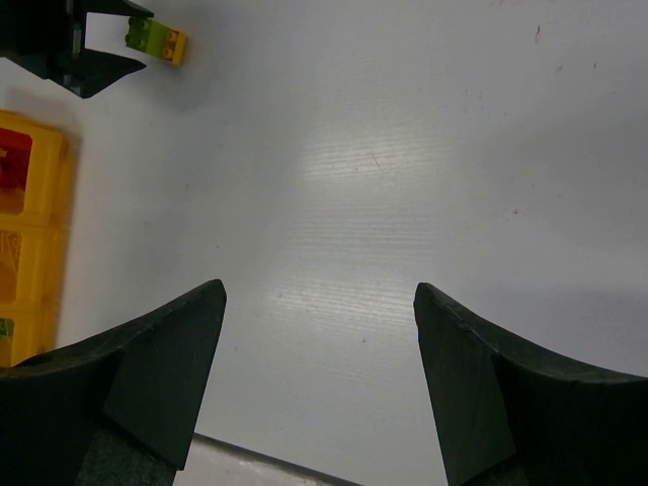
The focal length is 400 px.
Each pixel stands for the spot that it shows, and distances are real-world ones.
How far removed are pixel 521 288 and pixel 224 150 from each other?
0.297 meters

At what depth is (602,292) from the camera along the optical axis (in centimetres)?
26.5

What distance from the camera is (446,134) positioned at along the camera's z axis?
301 millimetres

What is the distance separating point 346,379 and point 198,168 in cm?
25.8

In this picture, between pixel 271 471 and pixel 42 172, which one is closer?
pixel 271 471

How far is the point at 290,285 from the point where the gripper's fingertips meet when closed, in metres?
0.230

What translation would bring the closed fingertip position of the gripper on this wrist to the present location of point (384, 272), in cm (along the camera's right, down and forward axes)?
(4.9, 0.8, 18.4)

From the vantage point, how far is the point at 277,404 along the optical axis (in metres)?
0.396

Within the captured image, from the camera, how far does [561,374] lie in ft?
0.215

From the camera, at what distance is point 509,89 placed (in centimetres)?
27.9

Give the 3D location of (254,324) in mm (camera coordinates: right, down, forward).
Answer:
(-78, 84, 399)

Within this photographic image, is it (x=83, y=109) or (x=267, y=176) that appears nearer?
(x=267, y=176)

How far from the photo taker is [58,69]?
0.330 meters

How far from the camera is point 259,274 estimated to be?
0.391 m

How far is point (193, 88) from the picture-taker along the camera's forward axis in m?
0.407

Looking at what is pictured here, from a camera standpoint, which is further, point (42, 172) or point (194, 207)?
point (42, 172)

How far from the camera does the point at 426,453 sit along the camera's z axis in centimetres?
33.1

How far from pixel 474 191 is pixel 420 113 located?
73 mm

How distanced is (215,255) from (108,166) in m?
0.192

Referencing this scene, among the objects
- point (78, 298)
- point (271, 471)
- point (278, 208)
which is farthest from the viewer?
point (78, 298)

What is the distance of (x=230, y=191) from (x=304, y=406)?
0.729 feet

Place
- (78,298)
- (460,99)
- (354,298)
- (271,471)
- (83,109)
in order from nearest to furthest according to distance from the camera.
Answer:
1. (460,99)
2. (354,298)
3. (271,471)
4. (83,109)
5. (78,298)

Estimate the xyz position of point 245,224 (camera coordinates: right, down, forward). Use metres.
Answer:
(-0.085, -0.017, 0.393)

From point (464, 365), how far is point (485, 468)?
0.83 inches

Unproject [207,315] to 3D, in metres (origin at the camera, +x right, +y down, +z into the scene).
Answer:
(-0.041, 0.024, 0.131)

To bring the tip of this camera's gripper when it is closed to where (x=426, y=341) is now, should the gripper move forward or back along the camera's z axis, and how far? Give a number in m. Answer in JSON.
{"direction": "back", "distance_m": 0.021}

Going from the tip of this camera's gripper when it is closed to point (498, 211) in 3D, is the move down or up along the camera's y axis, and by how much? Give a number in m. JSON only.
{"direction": "up", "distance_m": 0.040}
